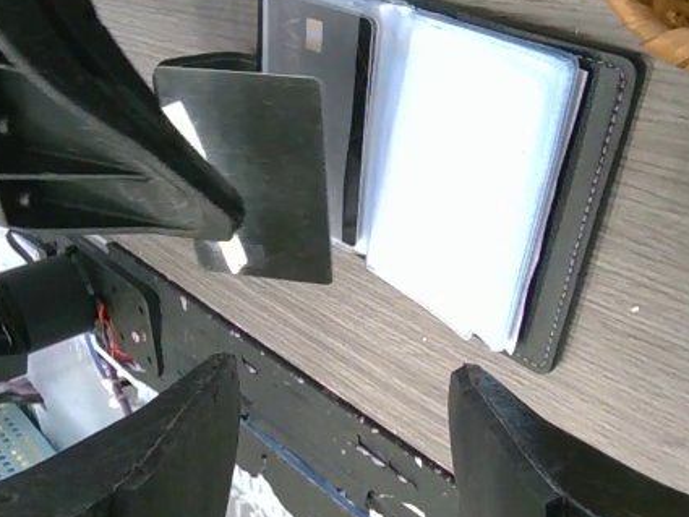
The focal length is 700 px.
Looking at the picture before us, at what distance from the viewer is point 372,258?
268 mm

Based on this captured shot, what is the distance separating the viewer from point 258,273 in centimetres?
26.7

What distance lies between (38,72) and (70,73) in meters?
0.012

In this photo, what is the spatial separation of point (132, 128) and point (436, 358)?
14.1cm

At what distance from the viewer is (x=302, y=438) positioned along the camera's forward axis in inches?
14.97

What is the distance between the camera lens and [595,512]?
65 millimetres

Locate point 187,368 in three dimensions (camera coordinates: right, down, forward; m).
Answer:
(-0.105, 0.074, 0.466)

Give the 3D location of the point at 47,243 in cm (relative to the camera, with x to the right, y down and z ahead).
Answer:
(-24.4, -1.1, 58.1)

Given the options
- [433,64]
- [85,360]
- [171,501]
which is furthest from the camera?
[85,360]

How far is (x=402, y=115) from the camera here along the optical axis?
233 millimetres

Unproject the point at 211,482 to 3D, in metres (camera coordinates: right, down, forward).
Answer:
(-0.022, 0.037, 0.115)

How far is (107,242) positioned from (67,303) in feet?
0.174

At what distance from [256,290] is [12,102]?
0.546ft

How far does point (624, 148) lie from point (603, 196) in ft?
0.047

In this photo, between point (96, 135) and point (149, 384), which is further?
point (149, 384)

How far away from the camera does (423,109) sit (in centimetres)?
22.5

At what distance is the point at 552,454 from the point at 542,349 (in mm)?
141

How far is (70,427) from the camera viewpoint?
0.764m

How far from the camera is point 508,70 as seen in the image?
19.8 centimetres

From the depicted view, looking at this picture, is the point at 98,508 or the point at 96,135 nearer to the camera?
the point at 98,508

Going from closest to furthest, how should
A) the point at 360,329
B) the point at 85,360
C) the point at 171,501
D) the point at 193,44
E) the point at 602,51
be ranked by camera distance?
1. the point at 171,501
2. the point at 602,51
3. the point at 360,329
4. the point at 193,44
5. the point at 85,360

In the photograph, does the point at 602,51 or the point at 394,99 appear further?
the point at 394,99

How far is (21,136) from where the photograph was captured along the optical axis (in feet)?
0.768
